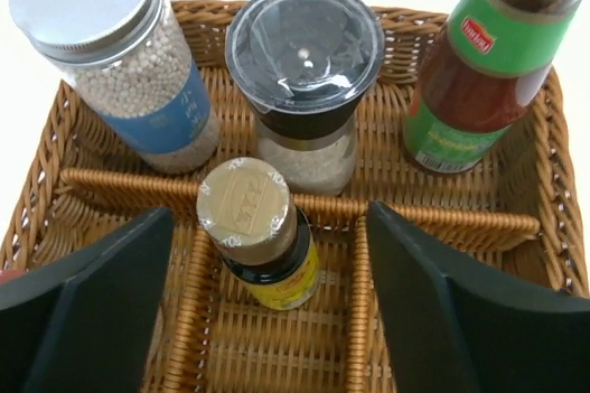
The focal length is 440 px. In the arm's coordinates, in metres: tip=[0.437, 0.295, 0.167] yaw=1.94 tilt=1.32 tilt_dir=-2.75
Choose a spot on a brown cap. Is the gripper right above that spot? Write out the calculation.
Brown cap: pixel (256, 226)
Going straight down, the gripper lands at: (268, 214)
Error right in the image ≈ -0.001 m
Error up in the image ≈ -0.010 m
Image right, in the arm's axes = (cos(yaw), sin(yaw)) = (cos(1.94), sin(1.94)) = (-0.361, 0.933)
Image up, in the arm's axes = (-sin(yaw), cos(yaw)) = (-0.933, -0.361)
Move = error right × image right + error up × image up = -0.001 × (-0.361, 0.933) + (-0.010) × (-0.933, -0.361) = (0.010, 0.003) m
New position = tip + move = (0.437, 0.295) + (0.010, 0.003) = (0.447, 0.298) m
Length of the move = √(0.010² + 0.003²) = 0.010 m
Lined up (within 0.02 m)? 0.010 < 0.02, so yes
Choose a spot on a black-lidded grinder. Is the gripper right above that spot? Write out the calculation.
Black-lidded grinder: pixel (303, 75)
Going straight down, the gripper lands at: (268, 214)
Error right in the image ≈ 0.014 m
Error up in the image ≈ 0.053 m
Image right, in the arm's axes = (cos(yaw), sin(yaw)) = (cos(1.94), sin(1.94)) = (-0.361, 0.933)
Image up, in the arm's axes = (-sin(yaw), cos(yaw)) = (-0.933, -0.361)
Move = error right × image right + error up × image up = 0.014 × (-0.361, 0.933) + 0.053 × (-0.933, -0.361) = (-0.055, -0.006) m
New position = tip + move = (0.437, 0.295) + (-0.055, -0.006) = (0.382, 0.289) m
Length of the move = √((-0.055)² + (-0.006)²) = 0.055 m
Lined up (within 0.02 m)? 0.055 ≥ 0.02, so no
